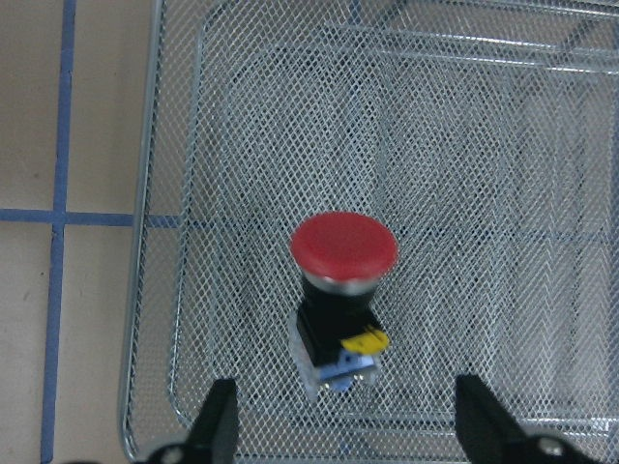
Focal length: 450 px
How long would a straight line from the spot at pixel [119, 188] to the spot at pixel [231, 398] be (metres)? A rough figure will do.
It's about 0.27 metres.
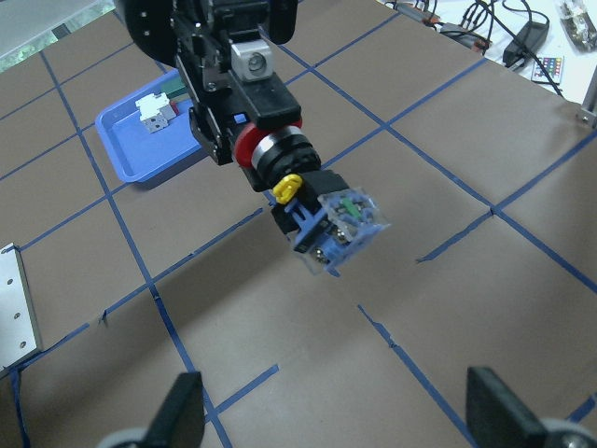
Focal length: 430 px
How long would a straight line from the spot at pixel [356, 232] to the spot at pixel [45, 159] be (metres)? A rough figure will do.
It's about 0.97 metres.
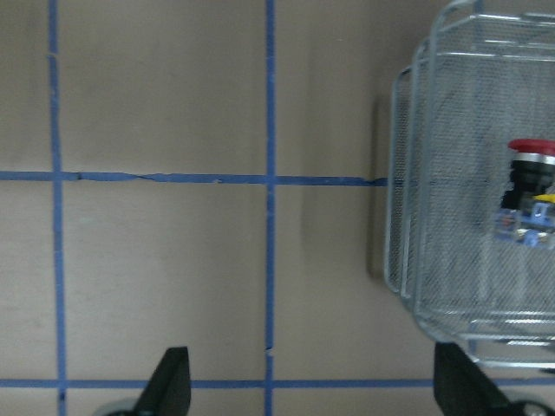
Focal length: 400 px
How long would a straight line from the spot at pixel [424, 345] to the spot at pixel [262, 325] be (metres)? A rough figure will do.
It's about 0.19 metres.
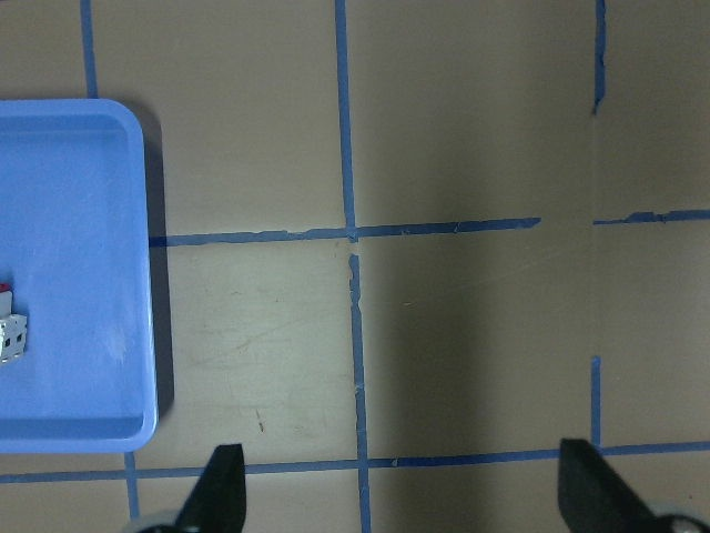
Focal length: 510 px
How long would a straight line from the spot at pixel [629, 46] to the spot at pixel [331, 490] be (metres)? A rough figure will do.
It's about 0.52 metres.
